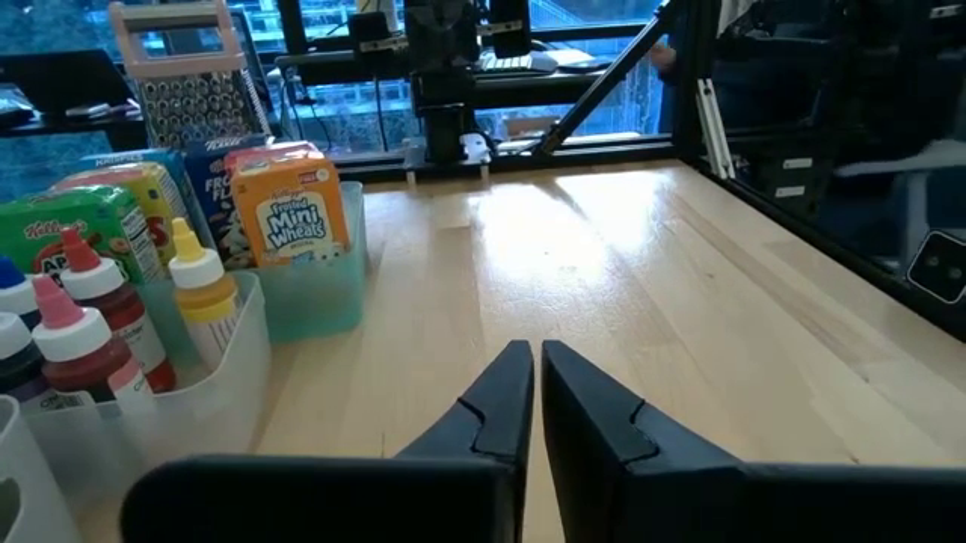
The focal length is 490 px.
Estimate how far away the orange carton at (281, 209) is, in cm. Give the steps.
Actual size ≈ 7.3 cm
Opposite edges: (240, 217), (340, 200)
Size in pixels = √((340 - 240)² + (217 - 200)²) = 101 px
Depth = focal length · actual size / size in pixels = 490 · 7.3 / 101 = 35.4 cm
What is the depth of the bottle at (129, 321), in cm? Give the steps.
Actual size ≈ 10.6 cm
Opposite edges: (61, 243), (174, 372)
Size in pixels = √((174 - 61)² + (372 - 243)²) = 171 px
Depth = focal length · actual size / size in pixels = 490 · 10.6 / 171 = 30.4 cm
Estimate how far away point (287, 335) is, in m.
0.379
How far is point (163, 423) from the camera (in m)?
0.240
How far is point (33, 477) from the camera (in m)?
0.206
